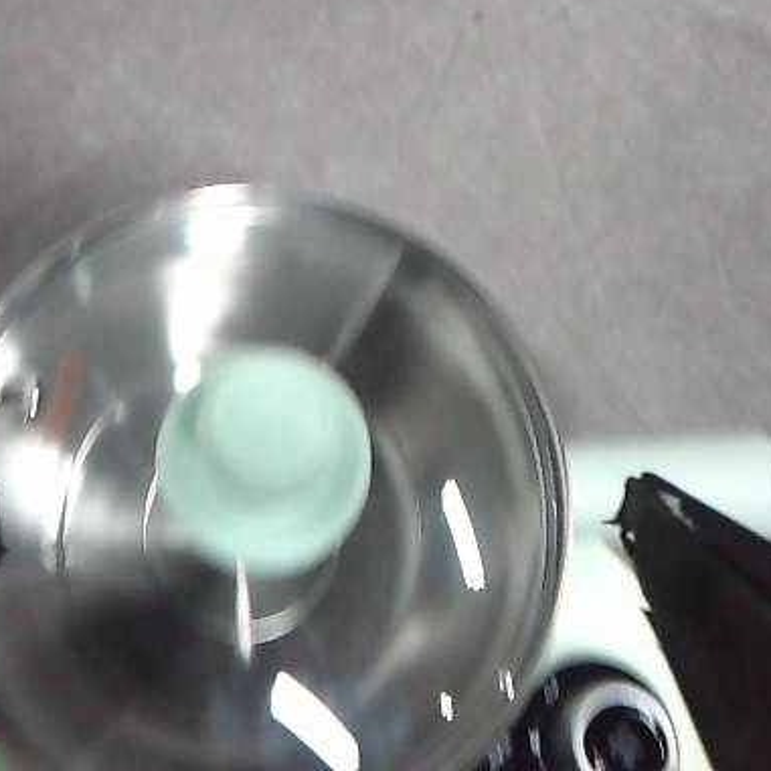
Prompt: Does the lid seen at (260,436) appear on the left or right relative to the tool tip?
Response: For the lid seen at (260,436), it's left.

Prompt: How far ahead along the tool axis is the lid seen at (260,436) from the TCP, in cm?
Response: Roughly 6.5 centimetres ahead of the tips.

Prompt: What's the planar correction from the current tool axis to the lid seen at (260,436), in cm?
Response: The gripper should go 1.2 centimetres to the left and 2.6 centimetres down.

